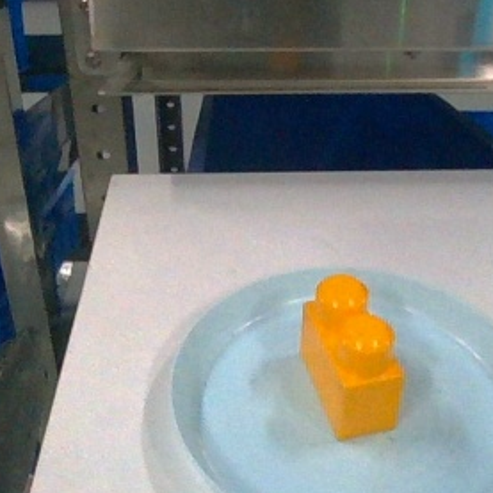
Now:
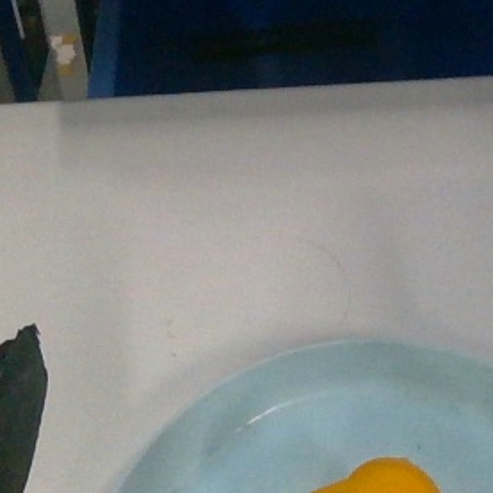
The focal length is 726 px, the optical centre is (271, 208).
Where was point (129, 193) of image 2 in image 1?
[213, 216]
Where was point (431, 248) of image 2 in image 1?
[396, 248]
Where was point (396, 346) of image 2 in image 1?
[363, 273]
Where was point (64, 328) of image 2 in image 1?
[171, 271]
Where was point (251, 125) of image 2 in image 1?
[290, 189]
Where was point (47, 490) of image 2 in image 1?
[162, 333]
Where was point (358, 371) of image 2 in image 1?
hidden
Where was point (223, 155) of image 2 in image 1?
[271, 202]
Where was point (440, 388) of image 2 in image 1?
[389, 299]
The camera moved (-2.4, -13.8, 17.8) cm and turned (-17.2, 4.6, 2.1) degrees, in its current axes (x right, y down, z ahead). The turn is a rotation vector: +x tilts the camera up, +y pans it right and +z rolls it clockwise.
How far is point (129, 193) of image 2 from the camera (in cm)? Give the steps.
Match in image 1: (213, 216)
Lens distortion: small
Without the rotation = (213, 216) rotated by (17.2, -4.6, -2.1) degrees = (146, -6)
Disparity in y = -6 - 193 = -199 px
Pixels from centre = -6 - 208 = -214 px
Depth = (focal length × move down - pixels from centre × move ahead) / disparity = (726 × (-13.8) - (-214) × 17.8) / (-199) = (-10018.8 - (-3809.2)) / (-199) = -6209.6 / (-199) = 31.2 cm
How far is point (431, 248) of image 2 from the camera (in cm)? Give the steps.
Match in image 1: (396, 248)
Lens distortion: small
Without the rotation = (396, 248) rotated by (17.2, -4.6, -2.1) degrees = (336, 23)
Disparity in y = 23 - 248 = -225 px
Pixels from centre = 23 - 208 = -185 px
Depth = (focal length × move down - pixels from centre × move ahead) / disparity = (726 × (-13.8) - (-185) × 17.8) / (-225) = (-10018.8 - (-3293)) / (-225) = -6725.8 / (-225) = 29.9 cm
